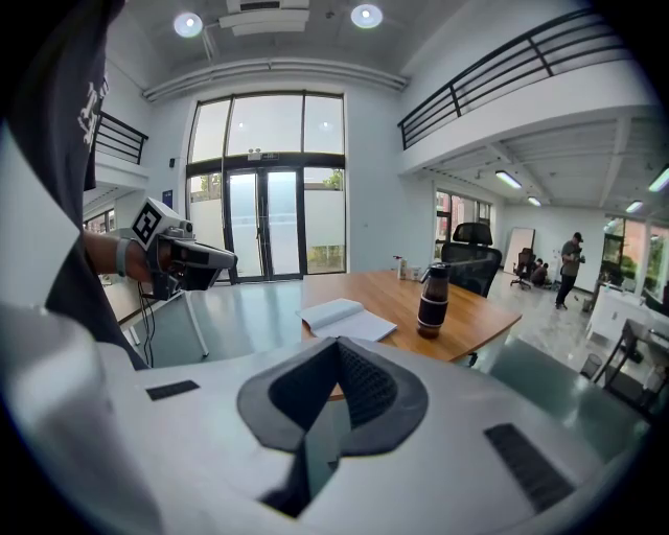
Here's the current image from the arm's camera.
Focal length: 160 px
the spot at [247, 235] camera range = 311.3 centimetres
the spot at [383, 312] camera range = 64.7 centimetres
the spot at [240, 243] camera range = 311.3 centimetres
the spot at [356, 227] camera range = 322.8 centimetres
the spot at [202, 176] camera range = 263.8 centimetres
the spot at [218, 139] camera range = 253.9 centimetres
